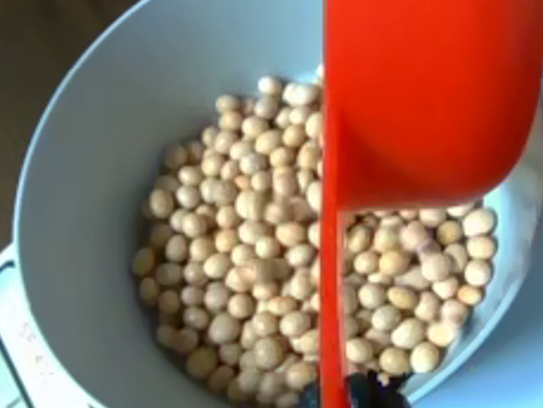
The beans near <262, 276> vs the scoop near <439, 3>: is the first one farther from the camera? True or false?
True
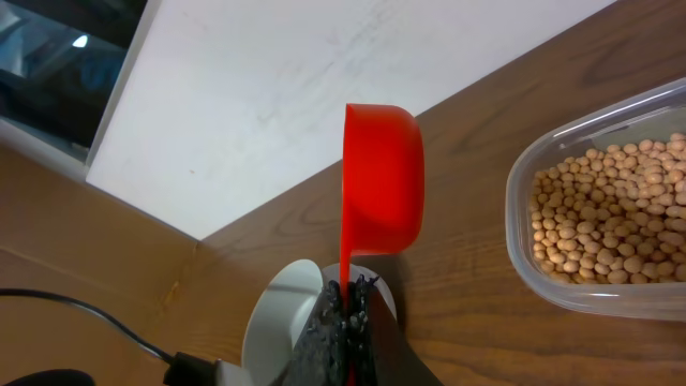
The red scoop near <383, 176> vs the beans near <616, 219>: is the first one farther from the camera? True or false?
False
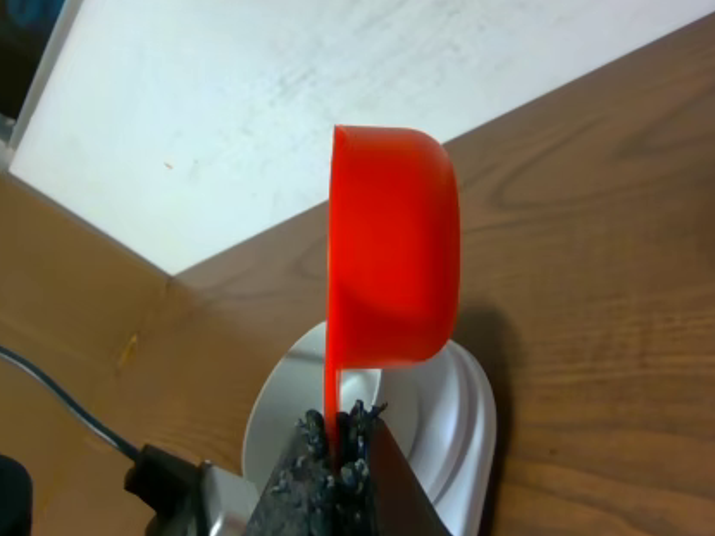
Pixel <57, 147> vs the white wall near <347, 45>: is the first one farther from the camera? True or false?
True
